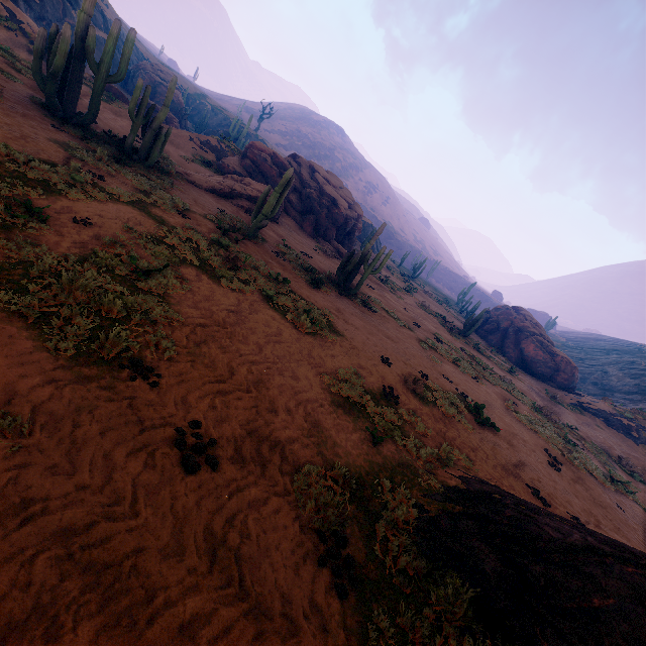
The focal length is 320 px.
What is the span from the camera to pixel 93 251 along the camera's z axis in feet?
22.2

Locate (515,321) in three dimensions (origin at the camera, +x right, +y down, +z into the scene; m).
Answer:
(20.15, -0.16, 33.84)

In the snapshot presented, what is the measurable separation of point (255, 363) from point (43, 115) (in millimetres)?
14114

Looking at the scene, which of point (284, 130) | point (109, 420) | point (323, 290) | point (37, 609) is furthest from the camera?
point (284, 130)

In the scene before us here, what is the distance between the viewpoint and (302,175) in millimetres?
27125

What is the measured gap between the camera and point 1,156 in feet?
24.9

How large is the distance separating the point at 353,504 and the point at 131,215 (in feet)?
30.7

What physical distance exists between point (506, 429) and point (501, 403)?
3521 mm

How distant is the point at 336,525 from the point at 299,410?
2.19m

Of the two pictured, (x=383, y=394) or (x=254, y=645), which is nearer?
(x=254, y=645)

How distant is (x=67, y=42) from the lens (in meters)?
11.8

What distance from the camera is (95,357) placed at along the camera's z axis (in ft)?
15.3

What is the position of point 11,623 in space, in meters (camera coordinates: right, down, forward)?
(-2.25, 2.17, 2.34)

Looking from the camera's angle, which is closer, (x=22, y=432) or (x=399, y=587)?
(x=22, y=432)

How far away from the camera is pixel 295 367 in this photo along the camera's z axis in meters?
7.60

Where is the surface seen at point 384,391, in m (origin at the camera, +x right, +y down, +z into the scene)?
(1.76, 1.96, 9.31)

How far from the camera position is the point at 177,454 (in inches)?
162

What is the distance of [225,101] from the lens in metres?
74.8

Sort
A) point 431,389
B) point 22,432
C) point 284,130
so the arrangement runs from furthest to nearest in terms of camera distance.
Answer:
point 284,130, point 431,389, point 22,432

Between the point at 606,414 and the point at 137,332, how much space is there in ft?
114

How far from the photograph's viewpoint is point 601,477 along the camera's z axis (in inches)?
572

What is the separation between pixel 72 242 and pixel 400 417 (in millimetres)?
8577

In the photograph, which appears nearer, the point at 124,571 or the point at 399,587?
the point at 124,571
